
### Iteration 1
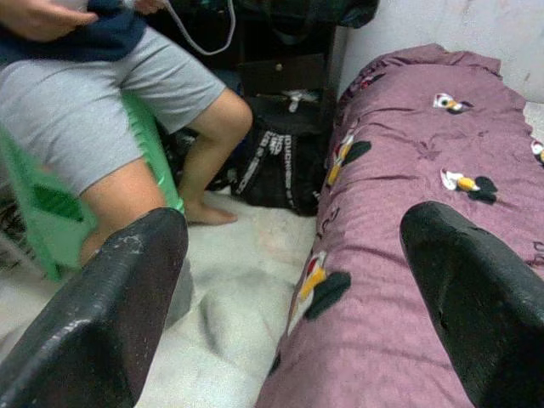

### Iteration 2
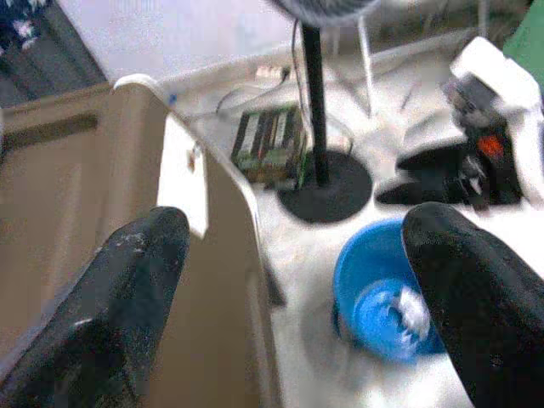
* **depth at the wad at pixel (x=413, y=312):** 789 mm
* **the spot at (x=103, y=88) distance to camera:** 283 mm
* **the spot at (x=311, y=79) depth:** 756 mm
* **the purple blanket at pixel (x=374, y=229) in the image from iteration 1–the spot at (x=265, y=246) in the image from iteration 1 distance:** 578 mm
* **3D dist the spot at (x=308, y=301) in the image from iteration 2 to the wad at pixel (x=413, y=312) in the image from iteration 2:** 246 mm
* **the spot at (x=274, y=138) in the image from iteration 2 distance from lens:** 978 mm
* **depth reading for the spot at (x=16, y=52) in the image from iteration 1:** 588 mm
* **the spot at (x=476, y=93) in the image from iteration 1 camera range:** 1120 mm
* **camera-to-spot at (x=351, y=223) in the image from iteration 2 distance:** 952 mm
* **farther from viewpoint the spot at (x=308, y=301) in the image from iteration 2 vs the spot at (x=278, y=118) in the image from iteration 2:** the spot at (x=278, y=118) in the image from iteration 2
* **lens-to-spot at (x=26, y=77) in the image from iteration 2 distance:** 852 mm
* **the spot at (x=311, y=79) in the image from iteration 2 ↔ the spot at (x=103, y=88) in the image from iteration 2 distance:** 553 mm
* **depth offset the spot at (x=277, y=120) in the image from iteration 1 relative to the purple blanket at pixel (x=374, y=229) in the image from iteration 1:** 527 mm
